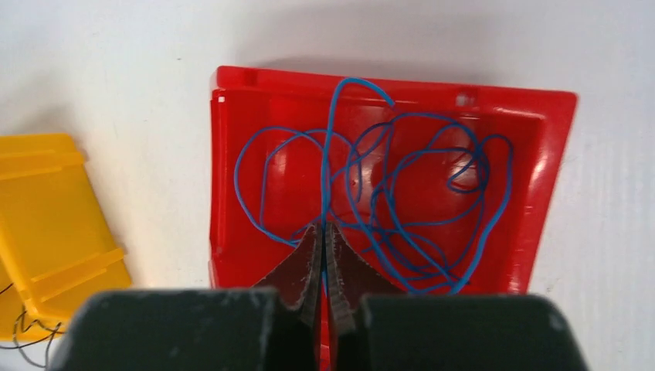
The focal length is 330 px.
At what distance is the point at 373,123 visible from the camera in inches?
8.12

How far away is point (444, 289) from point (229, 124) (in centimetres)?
16.6

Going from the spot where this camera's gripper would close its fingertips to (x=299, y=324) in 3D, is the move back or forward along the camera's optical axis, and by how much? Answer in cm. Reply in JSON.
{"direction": "back", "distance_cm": 10.5}

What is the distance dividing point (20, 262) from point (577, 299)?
14.40 inches

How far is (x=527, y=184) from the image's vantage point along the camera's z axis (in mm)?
121

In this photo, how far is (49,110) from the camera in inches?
11.59

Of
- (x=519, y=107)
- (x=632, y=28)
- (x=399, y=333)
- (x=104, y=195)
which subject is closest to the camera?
(x=399, y=333)

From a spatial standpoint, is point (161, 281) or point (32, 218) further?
point (161, 281)

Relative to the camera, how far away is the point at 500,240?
14.5 centimetres

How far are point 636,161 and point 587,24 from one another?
76 mm

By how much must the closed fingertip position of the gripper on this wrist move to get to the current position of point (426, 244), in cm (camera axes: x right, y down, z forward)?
(6.3, 1.7, 5.9)

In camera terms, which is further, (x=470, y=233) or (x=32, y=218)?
(x=32, y=218)

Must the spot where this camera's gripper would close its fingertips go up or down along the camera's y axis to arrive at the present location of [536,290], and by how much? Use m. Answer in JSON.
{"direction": "down", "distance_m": 0.044}

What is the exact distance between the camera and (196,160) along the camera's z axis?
0.847 ft

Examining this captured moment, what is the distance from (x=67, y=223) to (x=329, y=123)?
0.779 feet

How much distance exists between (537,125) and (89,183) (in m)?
0.338

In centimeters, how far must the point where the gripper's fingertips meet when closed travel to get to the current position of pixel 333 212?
7.6

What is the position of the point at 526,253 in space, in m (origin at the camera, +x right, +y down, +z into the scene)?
(0.075, 0.024, 0.126)

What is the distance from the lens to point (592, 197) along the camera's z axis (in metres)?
0.183

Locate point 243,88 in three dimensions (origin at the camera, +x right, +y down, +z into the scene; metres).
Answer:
(-0.038, -0.045, 0.148)

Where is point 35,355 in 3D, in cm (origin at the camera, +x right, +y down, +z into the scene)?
(-33.3, 19.0, 37.6)

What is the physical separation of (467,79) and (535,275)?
0.407 ft

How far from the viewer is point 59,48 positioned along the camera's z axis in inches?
10.92

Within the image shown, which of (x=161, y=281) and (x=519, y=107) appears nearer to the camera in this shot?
(x=519, y=107)

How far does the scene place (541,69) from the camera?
0.178 metres

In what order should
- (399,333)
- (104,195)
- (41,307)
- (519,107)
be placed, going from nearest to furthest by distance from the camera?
1. (399,333)
2. (519,107)
3. (41,307)
4. (104,195)

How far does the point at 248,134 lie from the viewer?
21.1 cm
